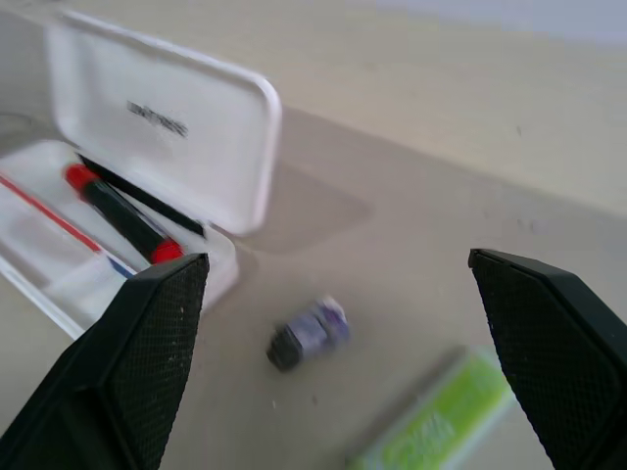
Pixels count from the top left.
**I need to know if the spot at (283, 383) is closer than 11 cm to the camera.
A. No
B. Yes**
A

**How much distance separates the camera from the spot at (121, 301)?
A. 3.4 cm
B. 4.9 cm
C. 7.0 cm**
C

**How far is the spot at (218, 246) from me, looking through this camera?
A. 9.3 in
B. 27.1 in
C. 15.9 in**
A

